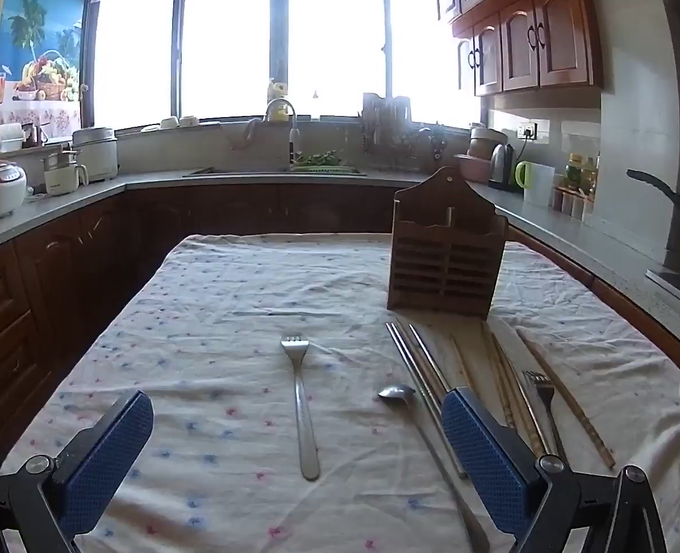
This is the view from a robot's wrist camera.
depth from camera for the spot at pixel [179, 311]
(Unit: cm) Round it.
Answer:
41 cm.
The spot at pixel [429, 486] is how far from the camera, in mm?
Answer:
208 mm from the camera.
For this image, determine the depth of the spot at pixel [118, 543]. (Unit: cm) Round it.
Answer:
Its depth is about 13 cm.
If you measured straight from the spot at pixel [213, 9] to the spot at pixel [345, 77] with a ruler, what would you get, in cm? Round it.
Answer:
Around 98 cm.
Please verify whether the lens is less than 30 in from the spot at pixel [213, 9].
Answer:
Nope.
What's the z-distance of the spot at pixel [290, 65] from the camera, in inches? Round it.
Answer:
It's 73 in away.
